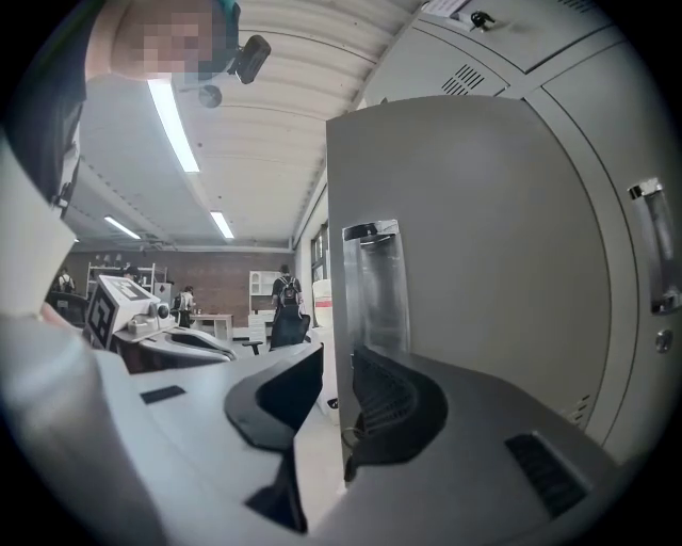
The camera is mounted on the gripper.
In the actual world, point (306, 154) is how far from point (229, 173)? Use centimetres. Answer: About 116.3 cm, straight-line.
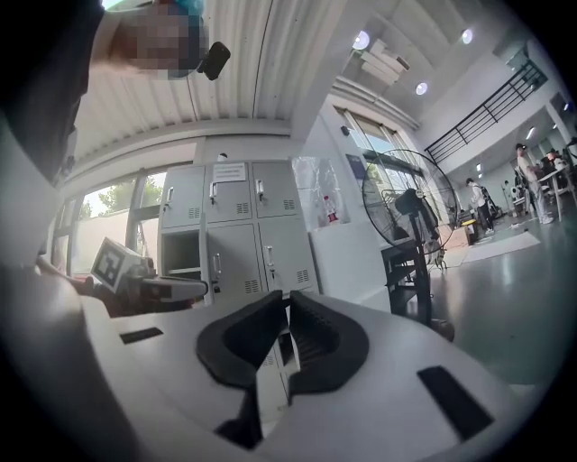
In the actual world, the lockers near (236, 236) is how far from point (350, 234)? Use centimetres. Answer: About 70.6 cm, straight-line.
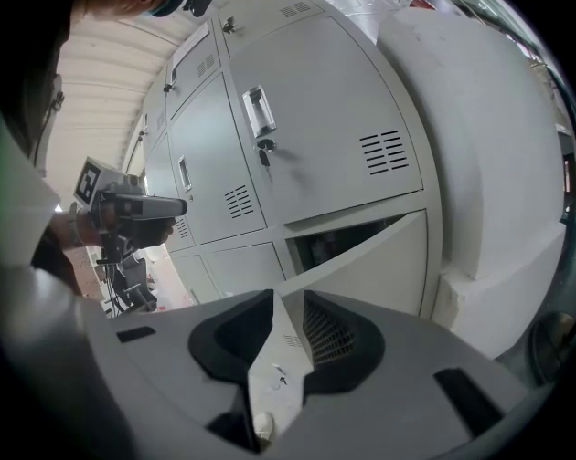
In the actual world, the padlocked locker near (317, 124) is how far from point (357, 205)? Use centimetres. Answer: About 14.7 cm, straight-line.
